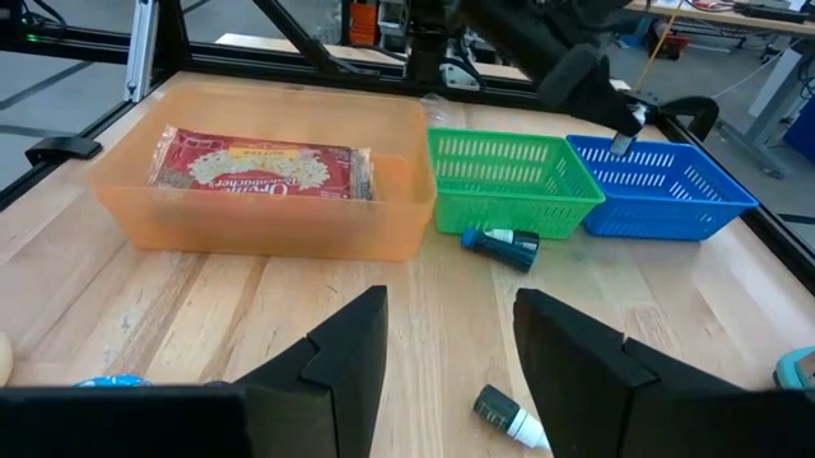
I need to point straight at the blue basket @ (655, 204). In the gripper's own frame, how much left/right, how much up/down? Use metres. 0.21 metres right and 0.05 metres down
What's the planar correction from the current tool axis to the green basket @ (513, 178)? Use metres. 0.10 metres right and 0.05 metres down
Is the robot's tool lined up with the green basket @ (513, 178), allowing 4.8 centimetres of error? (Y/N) N
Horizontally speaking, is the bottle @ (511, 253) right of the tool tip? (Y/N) Y
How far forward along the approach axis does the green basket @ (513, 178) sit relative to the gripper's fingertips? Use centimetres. around 35 centimetres
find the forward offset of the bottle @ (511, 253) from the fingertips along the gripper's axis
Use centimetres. around 23 centimetres
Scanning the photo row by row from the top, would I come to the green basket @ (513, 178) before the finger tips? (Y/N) Y
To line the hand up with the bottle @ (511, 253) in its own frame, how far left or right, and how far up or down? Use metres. 0.08 metres right and 0.09 metres down
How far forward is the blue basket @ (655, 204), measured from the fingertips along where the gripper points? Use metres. around 0.26 metres
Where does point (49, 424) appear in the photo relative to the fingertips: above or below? below
